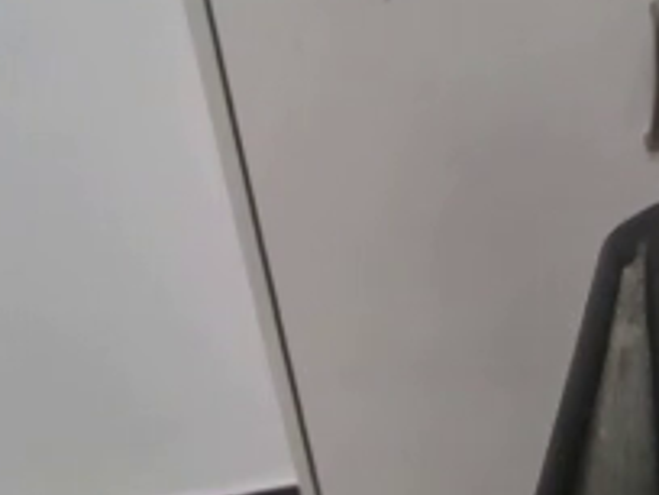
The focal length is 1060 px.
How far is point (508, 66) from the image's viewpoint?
1.825 ft

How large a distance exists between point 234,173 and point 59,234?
41.2 centimetres

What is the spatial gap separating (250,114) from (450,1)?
0.378 ft

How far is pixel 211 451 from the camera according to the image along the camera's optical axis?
1113 mm

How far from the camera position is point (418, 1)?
531mm

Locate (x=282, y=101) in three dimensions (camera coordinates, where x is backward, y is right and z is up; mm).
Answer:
(-555, -20, 72)

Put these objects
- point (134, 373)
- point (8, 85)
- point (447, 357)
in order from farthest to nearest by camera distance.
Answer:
point (134, 373) > point (8, 85) > point (447, 357)

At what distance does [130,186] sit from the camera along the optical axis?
0.922 meters

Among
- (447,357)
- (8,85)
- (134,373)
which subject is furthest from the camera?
(134,373)

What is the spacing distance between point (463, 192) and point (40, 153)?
0.418 meters

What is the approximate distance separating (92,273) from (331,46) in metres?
0.487

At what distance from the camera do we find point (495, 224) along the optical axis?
61.6 cm

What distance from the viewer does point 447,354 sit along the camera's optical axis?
673mm

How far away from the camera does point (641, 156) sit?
1.959 ft

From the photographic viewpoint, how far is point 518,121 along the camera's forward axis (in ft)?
1.892

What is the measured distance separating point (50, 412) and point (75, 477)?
0.301 feet

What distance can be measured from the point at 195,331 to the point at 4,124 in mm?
247

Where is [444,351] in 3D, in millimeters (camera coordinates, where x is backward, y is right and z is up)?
(-671, 73, -65)

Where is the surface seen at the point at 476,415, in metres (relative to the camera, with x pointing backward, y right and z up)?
(-0.711, 0.099, -0.113)

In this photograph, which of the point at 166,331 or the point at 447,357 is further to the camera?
the point at 166,331

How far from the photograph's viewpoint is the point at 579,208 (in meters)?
0.616

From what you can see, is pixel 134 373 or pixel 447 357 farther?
pixel 134 373
